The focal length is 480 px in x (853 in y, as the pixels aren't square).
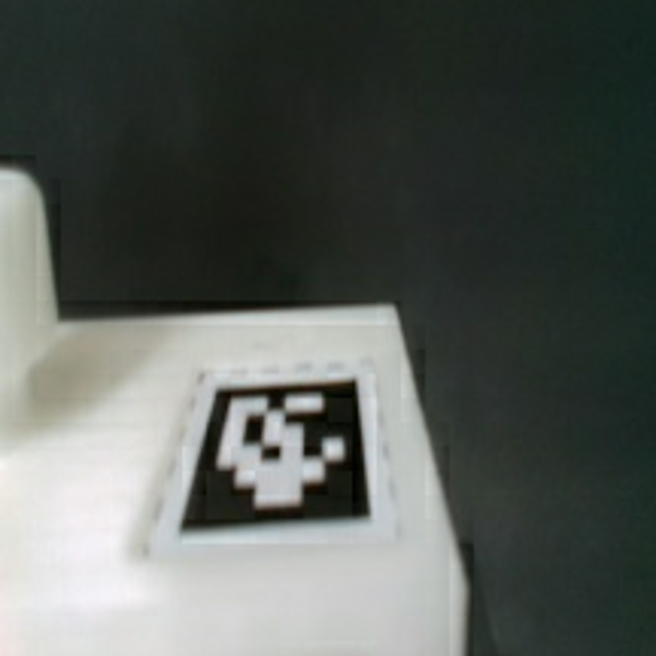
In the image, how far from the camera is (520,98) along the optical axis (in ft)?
0.434

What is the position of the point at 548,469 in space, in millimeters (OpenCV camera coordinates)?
(72, 26, 156)

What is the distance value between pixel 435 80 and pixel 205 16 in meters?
0.061

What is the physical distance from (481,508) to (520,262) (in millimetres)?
47

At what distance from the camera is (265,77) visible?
0.126m

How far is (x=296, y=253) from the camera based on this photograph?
136 millimetres

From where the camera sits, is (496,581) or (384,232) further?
(496,581)

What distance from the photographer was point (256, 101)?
5.00 inches

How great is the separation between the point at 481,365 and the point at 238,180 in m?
0.079

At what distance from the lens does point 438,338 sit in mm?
144

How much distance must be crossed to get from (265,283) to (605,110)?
100 mm

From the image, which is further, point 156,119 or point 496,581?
point 496,581

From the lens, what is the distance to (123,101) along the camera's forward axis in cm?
12.5

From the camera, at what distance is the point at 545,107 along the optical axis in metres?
0.133

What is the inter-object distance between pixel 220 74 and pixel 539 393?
0.109m

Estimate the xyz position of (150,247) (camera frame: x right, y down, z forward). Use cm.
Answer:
(-4.9, -1.2, 13.2)

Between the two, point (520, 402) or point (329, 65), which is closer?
point (329, 65)

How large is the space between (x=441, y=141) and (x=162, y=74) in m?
0.075

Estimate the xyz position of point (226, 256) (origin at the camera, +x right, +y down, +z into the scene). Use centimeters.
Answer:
(-2.9, -1.1, 13.5)

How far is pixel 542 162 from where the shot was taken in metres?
0.136

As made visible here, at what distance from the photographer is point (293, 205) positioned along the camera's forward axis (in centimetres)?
13.3
